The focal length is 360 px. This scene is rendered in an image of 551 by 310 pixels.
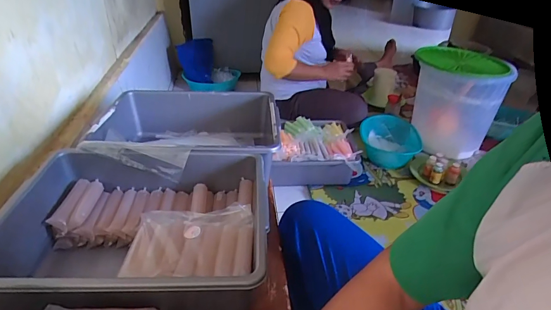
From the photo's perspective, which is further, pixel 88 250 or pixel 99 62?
pixel 99 62

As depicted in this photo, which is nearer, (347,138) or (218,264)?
(218,264)

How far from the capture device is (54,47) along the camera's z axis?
0.87 meters

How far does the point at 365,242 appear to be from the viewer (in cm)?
67.5

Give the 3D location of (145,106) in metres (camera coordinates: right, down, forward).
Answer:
(-0.328, -0.122, 0.910)

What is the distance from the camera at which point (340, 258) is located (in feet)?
2.17

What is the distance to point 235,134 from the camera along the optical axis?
0.95m

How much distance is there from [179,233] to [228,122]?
0.49m

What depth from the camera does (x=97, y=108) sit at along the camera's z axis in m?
1.03

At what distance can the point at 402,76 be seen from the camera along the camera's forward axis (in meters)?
2.28

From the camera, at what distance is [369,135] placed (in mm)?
1571

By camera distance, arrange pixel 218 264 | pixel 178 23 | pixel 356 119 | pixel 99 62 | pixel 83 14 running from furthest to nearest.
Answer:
1. pixel 178 23
2. pixel 356 119
3. pixel 99 62
4. pixel 83 14
5. pixel 218 264

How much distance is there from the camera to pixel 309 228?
0.68 meters

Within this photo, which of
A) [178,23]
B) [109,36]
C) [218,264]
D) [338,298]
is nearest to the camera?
[338,298]

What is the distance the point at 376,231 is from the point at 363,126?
0.58 metres

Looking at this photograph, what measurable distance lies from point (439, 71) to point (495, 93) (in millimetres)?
211

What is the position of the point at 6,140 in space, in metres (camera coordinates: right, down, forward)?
(-0.505, -0.027, 0.676)

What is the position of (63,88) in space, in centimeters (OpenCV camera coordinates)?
(-52.9, -16.5, 90.1)

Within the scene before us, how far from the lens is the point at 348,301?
418mm

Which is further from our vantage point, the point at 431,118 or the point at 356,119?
the point at 356,119

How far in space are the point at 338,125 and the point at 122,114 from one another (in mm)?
845

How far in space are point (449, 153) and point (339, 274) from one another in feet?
3.20

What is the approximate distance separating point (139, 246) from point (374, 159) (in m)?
1.07
